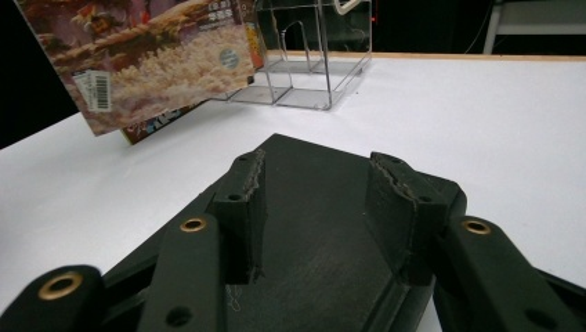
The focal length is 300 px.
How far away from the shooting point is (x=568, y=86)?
0.298 metres

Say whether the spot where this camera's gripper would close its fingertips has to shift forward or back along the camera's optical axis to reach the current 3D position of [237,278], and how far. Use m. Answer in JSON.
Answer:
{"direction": "back", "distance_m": 0.037}

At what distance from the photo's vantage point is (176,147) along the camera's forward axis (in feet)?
1.147

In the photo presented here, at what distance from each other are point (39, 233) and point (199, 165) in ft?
0.504

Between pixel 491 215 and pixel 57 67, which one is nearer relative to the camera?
pixel 491 215

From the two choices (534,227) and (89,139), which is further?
(89,139)

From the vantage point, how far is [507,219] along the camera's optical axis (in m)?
0.194

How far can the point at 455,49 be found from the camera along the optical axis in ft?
5.072

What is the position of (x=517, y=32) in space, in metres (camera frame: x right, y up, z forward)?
(1.098, 0.649, 1.454)

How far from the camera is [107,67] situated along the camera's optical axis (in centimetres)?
29.5

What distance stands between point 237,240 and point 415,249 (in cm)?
4.5

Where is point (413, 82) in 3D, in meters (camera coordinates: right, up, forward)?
(0.148, 0.102, 0.366)

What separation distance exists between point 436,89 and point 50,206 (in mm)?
431

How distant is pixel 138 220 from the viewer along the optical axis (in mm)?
261

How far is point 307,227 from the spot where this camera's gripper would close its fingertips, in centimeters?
6.4

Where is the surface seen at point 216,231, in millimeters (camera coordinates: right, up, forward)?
(-17, -15, 69)

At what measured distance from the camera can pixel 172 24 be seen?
1.015 feet

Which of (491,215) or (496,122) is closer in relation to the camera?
(491,215)

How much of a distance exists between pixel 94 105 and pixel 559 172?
0.407 m

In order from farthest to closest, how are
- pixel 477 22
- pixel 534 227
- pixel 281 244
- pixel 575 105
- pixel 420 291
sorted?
pixel 477 22 > pixel 575 105 > pixel 534 227 > pixel 281 244 > pixel 420 291

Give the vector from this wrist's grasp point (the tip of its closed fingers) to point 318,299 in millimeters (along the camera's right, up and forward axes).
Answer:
(3, -54, 24)

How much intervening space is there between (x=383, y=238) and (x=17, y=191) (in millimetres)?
419

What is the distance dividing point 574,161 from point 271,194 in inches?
8.87

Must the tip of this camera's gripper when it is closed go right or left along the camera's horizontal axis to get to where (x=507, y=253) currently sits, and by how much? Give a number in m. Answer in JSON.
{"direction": "right", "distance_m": 0.034}

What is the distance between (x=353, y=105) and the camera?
34.7 cm

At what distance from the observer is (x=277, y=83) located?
1.427ft

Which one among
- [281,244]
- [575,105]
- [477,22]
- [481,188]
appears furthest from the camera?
[477,22]
